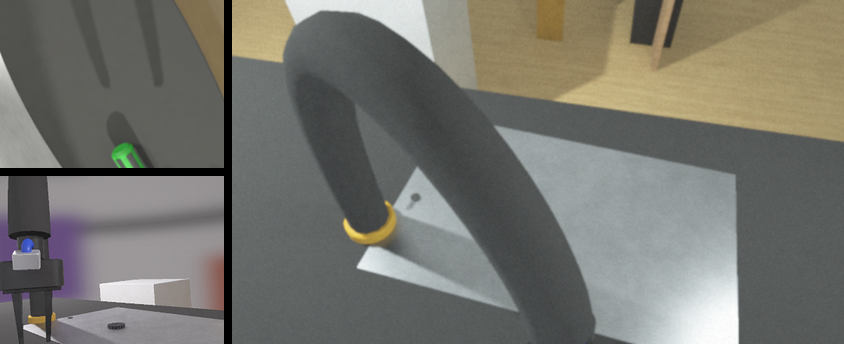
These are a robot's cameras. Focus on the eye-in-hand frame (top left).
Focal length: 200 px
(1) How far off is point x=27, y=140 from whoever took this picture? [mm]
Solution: around 200 millimeters
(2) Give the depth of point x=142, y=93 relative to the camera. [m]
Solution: around 0.171 meters
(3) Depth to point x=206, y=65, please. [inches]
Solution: around 6.2 inches
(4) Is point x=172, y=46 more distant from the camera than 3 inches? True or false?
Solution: true
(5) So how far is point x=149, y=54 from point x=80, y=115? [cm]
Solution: around 8.4 centimeters
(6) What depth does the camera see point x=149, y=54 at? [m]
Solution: around 0.165 meters
